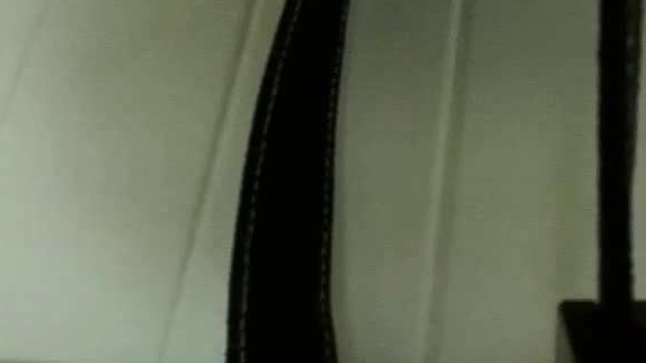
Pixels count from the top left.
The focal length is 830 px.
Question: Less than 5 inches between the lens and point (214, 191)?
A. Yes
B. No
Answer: B

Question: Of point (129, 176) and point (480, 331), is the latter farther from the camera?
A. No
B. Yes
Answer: A

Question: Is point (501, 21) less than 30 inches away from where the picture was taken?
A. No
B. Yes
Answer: B

